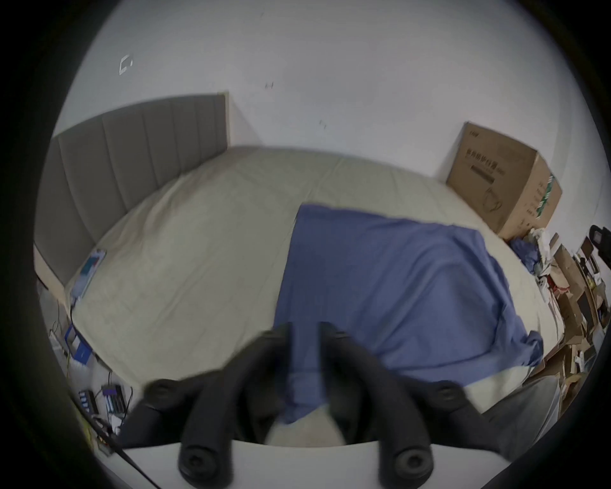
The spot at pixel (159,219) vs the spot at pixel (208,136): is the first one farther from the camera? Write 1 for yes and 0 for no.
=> 0
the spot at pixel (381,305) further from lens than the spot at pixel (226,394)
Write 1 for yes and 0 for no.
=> 1
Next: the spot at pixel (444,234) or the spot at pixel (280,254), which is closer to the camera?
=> the spot at pixel (280,254)
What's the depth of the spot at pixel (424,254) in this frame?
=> 14.1 in
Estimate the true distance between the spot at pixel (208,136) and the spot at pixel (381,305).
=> 40.4 in
